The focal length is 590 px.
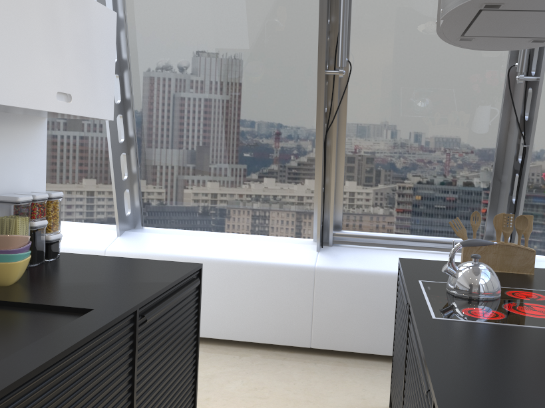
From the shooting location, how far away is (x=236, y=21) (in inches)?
162

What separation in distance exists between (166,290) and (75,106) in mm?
869

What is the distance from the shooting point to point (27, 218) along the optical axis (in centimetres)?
253

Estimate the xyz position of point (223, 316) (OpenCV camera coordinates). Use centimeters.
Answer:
(-34, 80, 422)

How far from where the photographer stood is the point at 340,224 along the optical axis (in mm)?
4480

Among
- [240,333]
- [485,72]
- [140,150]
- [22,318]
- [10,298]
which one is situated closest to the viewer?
[22,318]

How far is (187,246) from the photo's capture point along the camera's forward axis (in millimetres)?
4371

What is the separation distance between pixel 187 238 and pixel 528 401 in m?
3.36

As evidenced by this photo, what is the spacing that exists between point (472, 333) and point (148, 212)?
3322mm

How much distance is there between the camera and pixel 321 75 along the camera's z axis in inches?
162

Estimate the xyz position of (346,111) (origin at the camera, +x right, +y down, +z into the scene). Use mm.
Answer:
(524, -659, 4166)

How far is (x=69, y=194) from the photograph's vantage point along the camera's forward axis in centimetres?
484

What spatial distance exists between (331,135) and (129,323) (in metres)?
2.57

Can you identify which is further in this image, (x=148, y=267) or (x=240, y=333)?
(x=240, y=333)

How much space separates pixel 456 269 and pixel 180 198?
106 inches

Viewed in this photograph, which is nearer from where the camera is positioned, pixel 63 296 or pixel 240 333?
pixel 63 296

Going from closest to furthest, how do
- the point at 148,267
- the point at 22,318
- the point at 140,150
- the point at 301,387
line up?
the point at 22,318
the point at 148,267
the point at 301,387
the point at 140,150

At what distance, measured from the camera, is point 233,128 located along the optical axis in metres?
4.39

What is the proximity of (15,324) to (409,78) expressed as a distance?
3055 millimetres

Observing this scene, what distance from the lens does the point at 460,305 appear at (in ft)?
7.39

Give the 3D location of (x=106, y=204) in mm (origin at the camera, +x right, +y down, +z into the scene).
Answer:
(-1340, 2, 4809)

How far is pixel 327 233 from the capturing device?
453 cm

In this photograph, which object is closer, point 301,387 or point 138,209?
point 301,387
